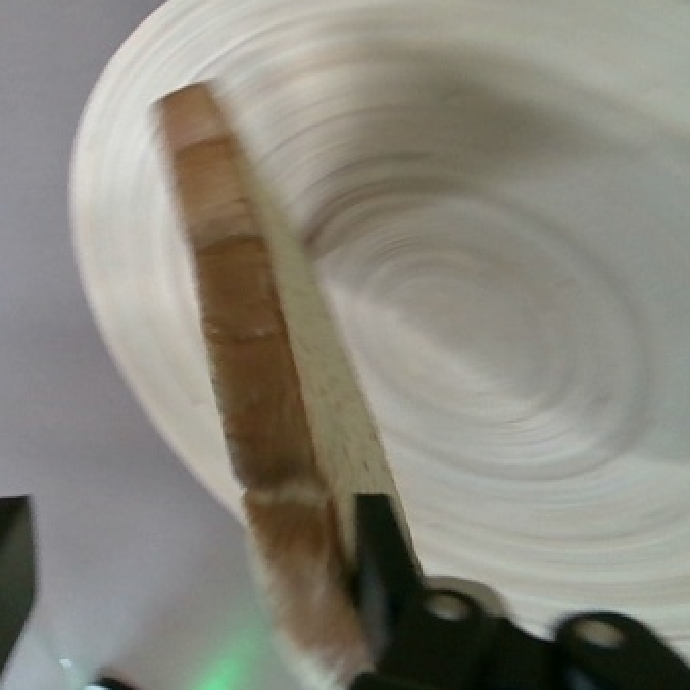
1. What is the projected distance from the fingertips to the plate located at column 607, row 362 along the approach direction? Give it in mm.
76 mm.
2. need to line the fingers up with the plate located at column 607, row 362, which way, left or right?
Right.
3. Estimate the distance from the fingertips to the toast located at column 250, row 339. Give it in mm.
42 mm.
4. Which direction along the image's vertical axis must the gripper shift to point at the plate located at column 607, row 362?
Up.
